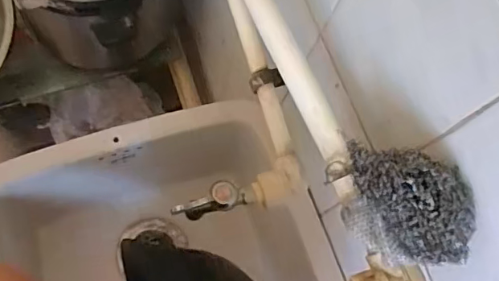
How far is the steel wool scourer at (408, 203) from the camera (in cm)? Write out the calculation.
Edges: (341, 209), (476, 209)
Physical size ≈ 9.6 cm
Apparent size = 476 - 341 = 135 px
Focal length ≈ 500 px
Distance from the camera = focal length · physical size / apparent size = 500 · 9.6 / 135 = 35.6 cm
